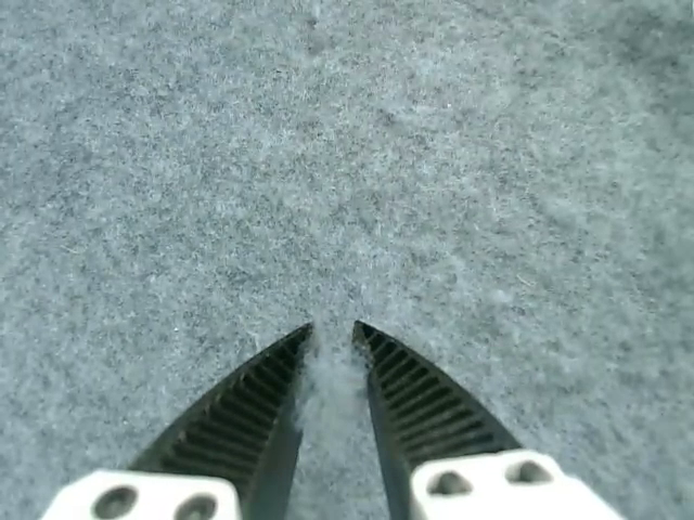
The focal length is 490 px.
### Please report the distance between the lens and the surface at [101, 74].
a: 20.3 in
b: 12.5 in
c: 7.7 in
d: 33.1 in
c: 7.7 in

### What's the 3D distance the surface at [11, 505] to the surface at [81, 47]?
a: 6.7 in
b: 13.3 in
a: 6.7 in

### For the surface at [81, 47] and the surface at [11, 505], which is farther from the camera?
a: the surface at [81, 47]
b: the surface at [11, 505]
a: the surface at [81, 47]

